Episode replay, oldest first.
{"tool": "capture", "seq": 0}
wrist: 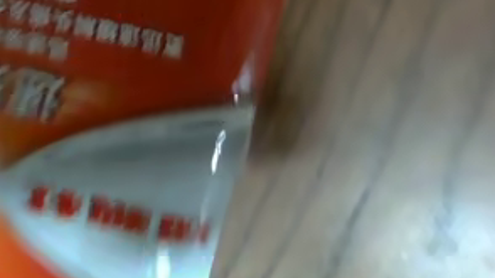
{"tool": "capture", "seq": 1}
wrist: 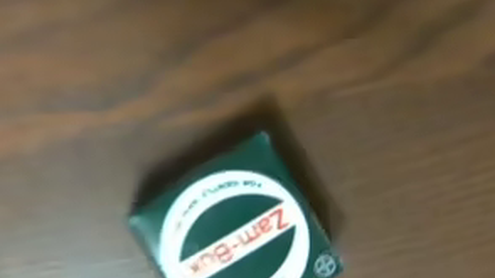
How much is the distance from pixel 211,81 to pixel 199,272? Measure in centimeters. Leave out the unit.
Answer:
7.8
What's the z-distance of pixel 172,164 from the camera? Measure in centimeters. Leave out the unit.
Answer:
23.1
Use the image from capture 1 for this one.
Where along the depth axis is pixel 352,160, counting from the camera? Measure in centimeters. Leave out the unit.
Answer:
23.7
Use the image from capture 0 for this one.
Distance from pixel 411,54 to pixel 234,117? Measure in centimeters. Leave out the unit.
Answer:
5.1
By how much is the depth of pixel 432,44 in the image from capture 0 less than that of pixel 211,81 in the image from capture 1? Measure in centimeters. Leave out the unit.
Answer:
10.6
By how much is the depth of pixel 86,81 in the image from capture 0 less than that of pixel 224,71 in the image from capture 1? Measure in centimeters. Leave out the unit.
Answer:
14.0
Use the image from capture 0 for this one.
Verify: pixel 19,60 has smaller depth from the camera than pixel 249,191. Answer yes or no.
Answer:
yes
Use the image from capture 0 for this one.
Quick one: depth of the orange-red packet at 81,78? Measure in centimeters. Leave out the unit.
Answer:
9.1
